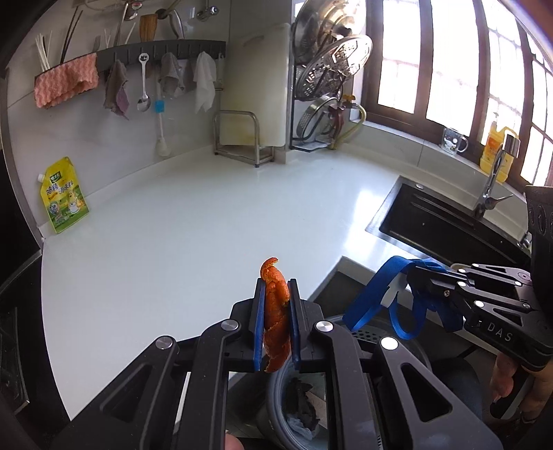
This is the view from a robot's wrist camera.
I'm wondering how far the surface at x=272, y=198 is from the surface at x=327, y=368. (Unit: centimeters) Straight line: 42.9 cm.
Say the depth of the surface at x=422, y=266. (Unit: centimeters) It's 14.2 cm away.
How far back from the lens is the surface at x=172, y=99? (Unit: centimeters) The camera is 49.7 cm from the surface at x=172, y=99.
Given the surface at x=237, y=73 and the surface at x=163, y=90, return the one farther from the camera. That's the surface at x=237, y=73.
